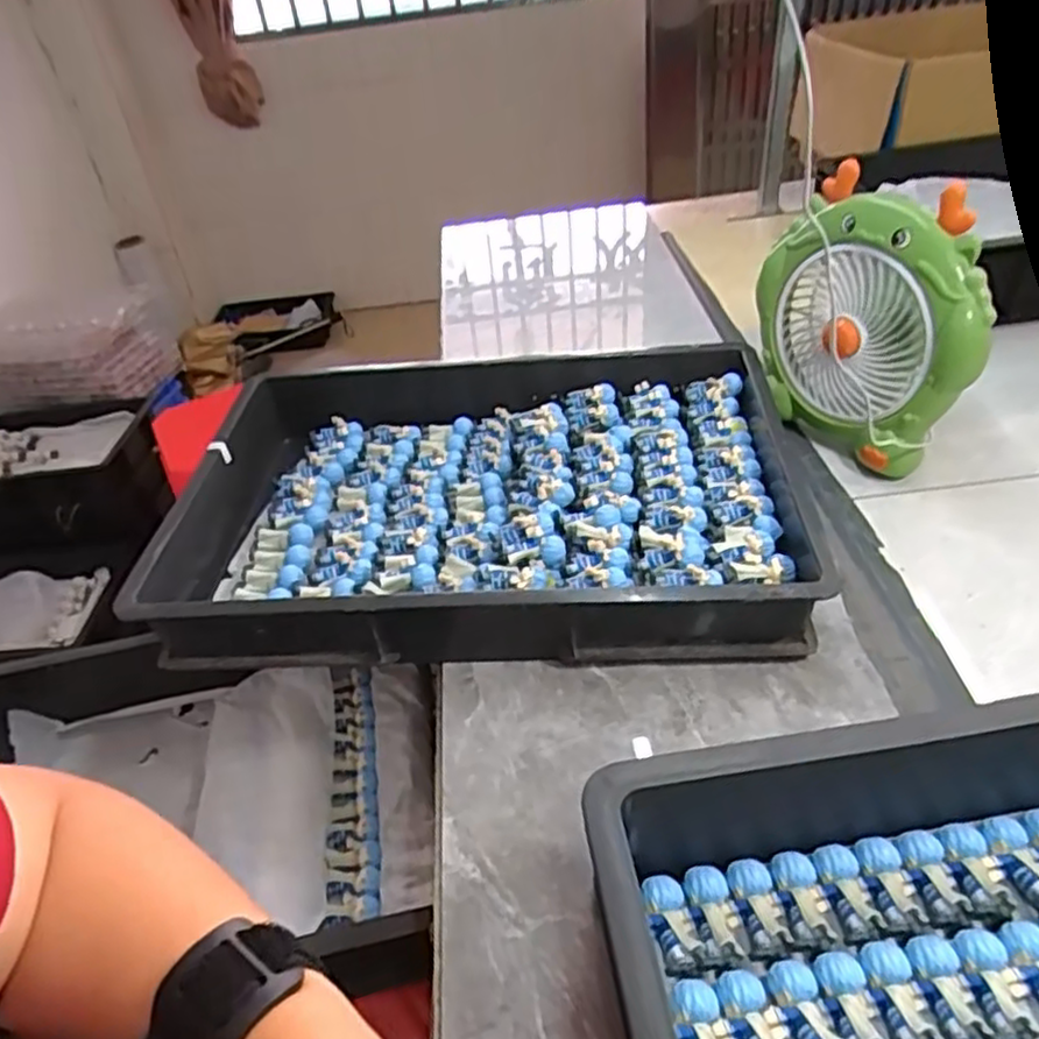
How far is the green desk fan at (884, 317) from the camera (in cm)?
85.6
